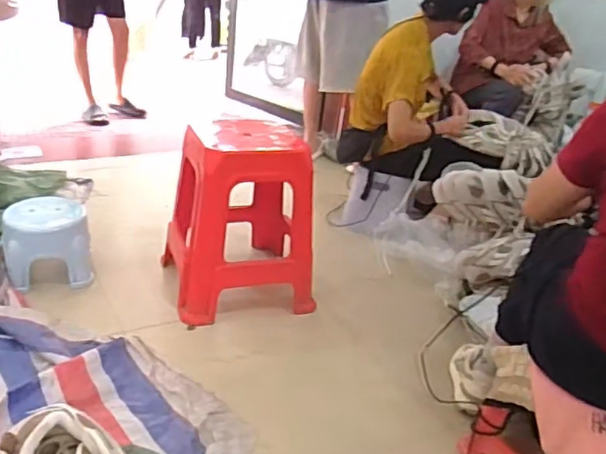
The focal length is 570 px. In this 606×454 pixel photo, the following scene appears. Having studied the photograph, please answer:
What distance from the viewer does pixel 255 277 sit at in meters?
1.66

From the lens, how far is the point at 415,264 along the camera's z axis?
78.51 inches

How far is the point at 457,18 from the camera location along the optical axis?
200.5 centimetres

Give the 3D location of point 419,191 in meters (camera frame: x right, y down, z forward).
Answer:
(0.469, -0.144, 2.429)

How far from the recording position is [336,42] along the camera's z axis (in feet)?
8.98

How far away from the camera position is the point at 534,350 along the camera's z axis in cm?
112.4

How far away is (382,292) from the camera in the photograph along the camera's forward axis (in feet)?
6.34

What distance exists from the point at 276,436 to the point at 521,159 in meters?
1.80

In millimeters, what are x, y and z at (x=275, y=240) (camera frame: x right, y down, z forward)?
(-105, 47, 2002)

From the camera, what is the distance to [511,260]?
1.56 m

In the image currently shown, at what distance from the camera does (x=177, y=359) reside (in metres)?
1.46

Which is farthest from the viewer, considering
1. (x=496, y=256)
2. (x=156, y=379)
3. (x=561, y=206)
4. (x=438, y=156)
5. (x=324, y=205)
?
(x=324, y=205)

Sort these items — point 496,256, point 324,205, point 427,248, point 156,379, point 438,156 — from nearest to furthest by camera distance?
point 156,379 < point 496,256 < point 427,248 < point 438,156 < point 324,205

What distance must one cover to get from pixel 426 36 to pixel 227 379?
1.36 m

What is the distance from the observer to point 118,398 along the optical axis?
1301 mm

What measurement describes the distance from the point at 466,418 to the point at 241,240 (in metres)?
0.98

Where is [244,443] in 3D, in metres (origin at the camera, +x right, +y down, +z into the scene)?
(-0.129, 0.467, 1.218)

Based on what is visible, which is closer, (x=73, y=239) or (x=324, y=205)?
(x=73, y=239)

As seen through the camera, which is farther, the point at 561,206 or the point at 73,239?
the point at 73,239

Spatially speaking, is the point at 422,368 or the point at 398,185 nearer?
the point at 422,368

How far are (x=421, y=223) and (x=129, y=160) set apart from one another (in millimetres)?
1502

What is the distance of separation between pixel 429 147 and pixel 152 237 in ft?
3.52

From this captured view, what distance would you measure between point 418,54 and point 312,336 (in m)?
1.02
